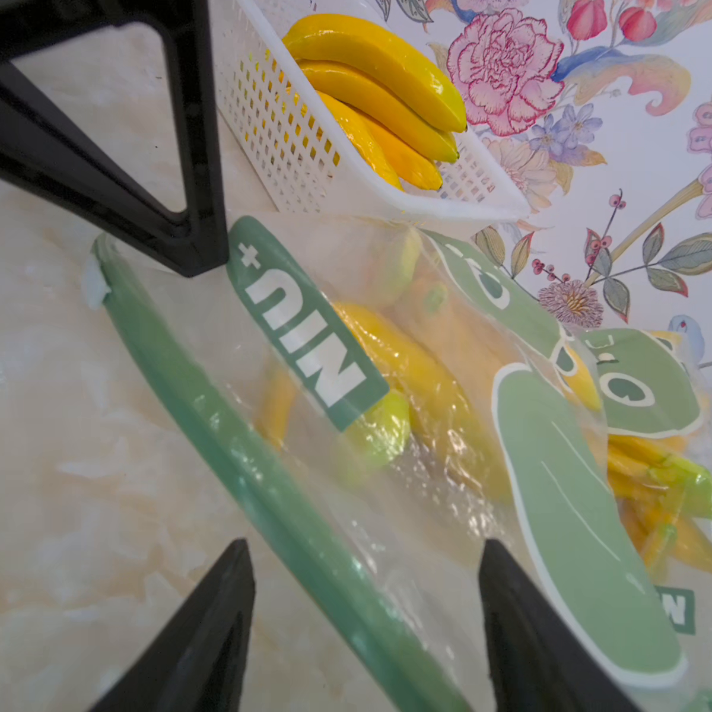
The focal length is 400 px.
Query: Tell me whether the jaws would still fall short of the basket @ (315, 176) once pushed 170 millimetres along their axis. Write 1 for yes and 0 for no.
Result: 1
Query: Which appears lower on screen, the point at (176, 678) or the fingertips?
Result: the point at (176, 678)
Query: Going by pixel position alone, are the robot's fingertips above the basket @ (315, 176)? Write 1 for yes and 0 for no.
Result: 0
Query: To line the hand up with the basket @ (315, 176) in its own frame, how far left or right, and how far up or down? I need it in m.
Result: left: 0.043 and up: 0.058
